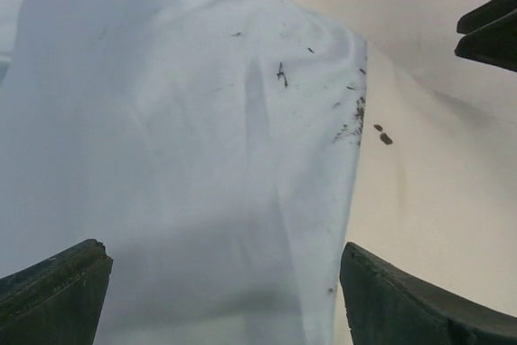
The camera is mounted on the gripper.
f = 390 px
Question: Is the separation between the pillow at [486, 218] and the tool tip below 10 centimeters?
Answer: No

